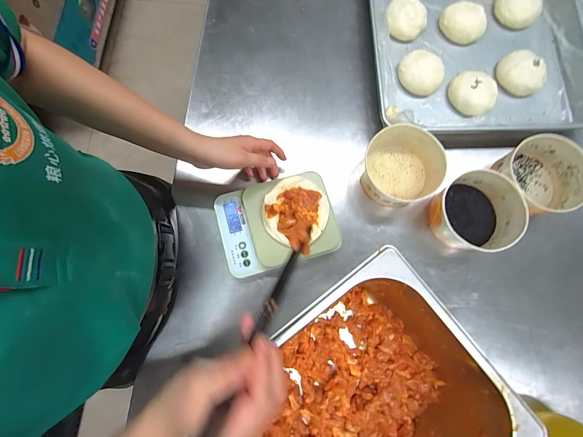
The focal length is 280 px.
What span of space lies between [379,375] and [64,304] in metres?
0.419

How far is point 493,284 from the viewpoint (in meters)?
0.486

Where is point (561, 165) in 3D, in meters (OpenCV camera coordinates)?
(0.487, -0.095, 0.500)

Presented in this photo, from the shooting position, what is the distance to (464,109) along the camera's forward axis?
1.748ft

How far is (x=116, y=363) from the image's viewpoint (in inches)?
11.47

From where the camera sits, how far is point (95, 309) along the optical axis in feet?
0.750

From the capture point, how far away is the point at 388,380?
425 mm

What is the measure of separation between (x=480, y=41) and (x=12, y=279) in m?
0.804

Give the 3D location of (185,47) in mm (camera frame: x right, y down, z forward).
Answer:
(-622, -1011, 1637)

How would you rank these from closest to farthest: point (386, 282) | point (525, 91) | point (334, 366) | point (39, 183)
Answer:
point (39, 183) → point (386, 282) → point (334, 366) → point (525, 91)

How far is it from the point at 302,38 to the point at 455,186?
423 mm

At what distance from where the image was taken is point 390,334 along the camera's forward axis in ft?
1.438

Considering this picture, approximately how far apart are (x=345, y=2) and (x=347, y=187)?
39.8 cm

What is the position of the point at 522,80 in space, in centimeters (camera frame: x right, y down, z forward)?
(44.5, -26.6, 53.4)

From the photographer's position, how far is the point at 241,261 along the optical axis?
0.460 m

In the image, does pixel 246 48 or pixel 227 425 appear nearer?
pixel 227 425

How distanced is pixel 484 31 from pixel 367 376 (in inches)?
26.93

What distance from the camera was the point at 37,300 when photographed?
18.2 cm

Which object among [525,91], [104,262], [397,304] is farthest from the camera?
[525,91]

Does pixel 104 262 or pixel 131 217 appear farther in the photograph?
pixel 131 217

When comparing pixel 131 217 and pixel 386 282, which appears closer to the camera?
pixel 131 217

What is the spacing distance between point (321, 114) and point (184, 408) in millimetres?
498

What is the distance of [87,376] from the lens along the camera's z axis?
252 millimetres
